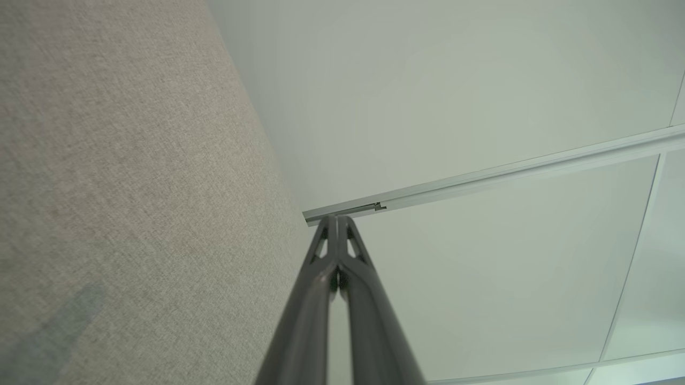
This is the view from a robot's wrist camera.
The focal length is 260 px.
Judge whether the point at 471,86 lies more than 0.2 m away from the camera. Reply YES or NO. YES
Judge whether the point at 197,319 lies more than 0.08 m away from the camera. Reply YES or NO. YES
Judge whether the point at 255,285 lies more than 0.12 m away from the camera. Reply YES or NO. YES
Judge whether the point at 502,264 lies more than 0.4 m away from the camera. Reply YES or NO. YES
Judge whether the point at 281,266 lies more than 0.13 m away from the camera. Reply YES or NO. YES
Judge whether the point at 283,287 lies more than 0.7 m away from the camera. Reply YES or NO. NO
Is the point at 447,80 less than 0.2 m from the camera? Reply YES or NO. NO
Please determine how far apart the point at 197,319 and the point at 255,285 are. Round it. 0.07 m
